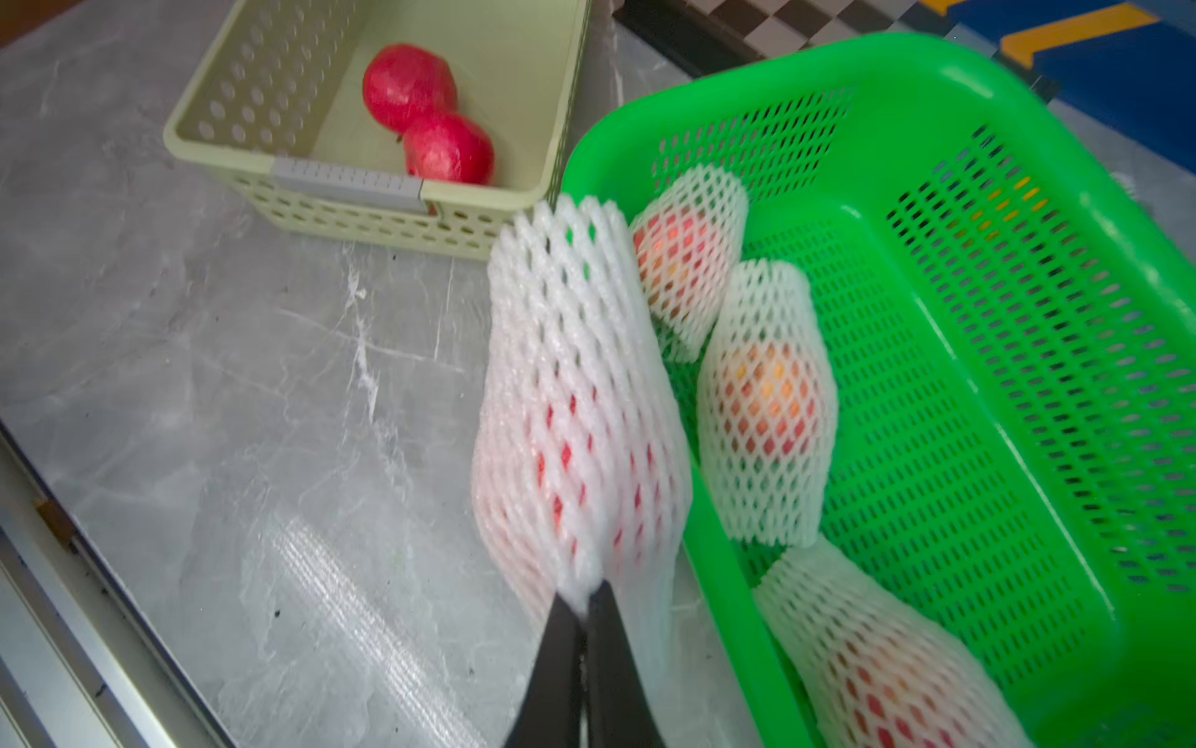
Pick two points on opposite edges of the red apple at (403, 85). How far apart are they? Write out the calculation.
True span ≈ 6.0 cm
Opposite edges: (366, 105), (447, 64)
Apparent span = sqrt((447 - 366)^2 + (105 - 64)^2) = 91 px
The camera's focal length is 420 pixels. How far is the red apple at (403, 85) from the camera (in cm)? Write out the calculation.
Distance from the camera = focal length * true span / apparent span = 420 * 6.0 / 91 = 27.7 cm
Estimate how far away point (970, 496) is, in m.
0.250
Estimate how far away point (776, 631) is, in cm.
20.8
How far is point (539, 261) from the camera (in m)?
0.109
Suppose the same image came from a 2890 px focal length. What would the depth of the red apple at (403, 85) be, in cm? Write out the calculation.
Distance from the camera = focal length * true span / apparent span = 2890 * 6.0 / 91 = 190.5 cm
